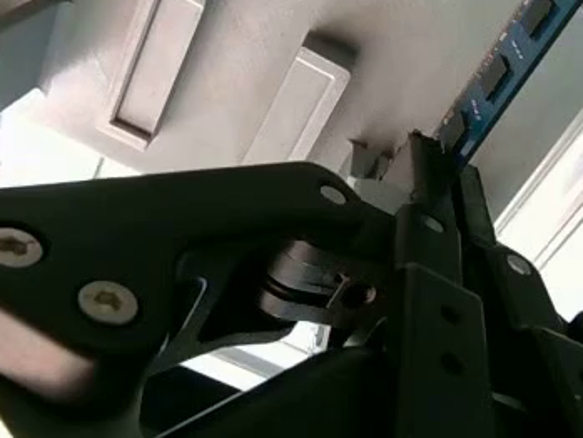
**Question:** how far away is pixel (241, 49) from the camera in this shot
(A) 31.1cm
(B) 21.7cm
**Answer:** (B)

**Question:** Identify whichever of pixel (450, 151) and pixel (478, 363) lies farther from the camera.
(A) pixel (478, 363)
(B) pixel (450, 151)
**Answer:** (B)

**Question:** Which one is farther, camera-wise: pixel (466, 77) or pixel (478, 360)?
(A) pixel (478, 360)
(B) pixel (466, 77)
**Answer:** (B)

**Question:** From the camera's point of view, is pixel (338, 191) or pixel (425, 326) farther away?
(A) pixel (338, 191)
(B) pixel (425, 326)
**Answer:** (A)

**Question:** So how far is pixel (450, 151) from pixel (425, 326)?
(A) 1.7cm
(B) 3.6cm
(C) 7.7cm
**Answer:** (C)

